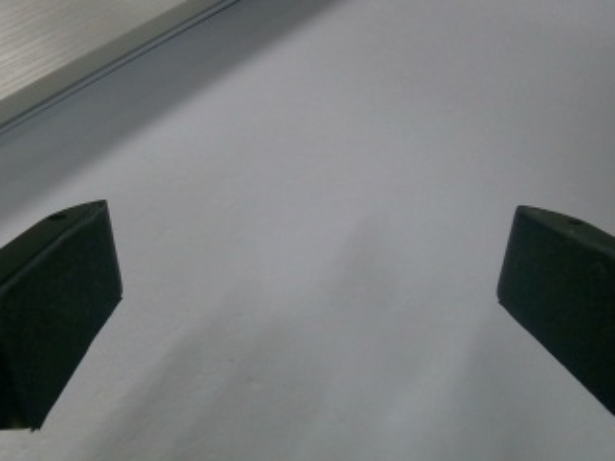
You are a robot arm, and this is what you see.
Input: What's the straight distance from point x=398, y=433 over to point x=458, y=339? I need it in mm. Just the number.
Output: 38
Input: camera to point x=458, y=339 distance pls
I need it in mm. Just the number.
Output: 142
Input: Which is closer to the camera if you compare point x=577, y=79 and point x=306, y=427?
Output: point x=306, y=427
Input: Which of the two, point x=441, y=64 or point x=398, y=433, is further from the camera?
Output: point x=441, y=64
